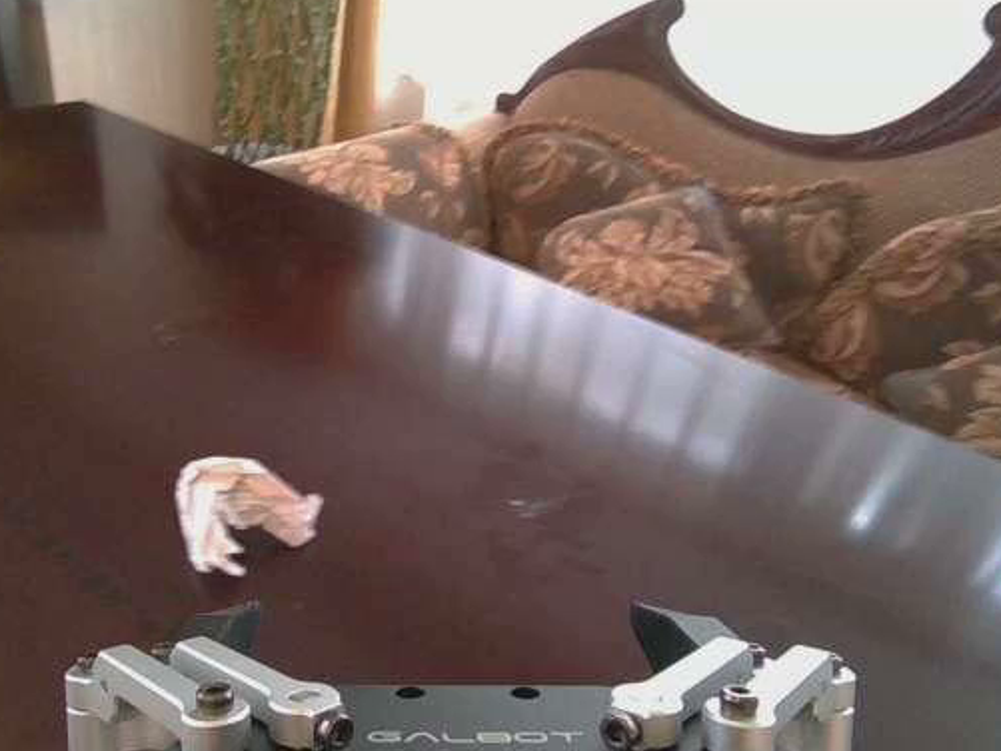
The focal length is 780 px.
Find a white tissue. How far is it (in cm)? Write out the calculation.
Position in the image: (222, 492)
Edges: (178, 517), (316, 517)
Size in pixels = 316 − 178 = 138 px
Actual size ≈ 5.3 cm
Distance from the camera = focal length × actual size ÷ size in pixels = 780 × 5.3 ÷ 138 = 30.0 cm
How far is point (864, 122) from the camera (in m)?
1.43
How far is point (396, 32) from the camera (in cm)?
251.7
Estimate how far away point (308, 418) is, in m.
0.38
